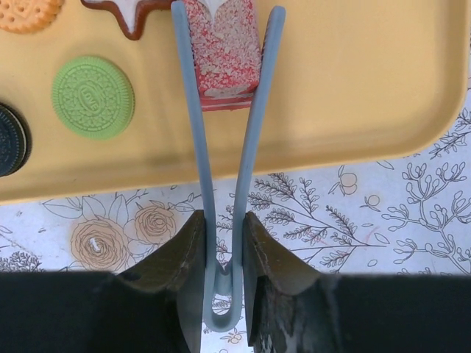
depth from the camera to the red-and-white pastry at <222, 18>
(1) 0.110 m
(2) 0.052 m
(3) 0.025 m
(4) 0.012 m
1
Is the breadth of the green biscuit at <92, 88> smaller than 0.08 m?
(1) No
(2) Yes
2
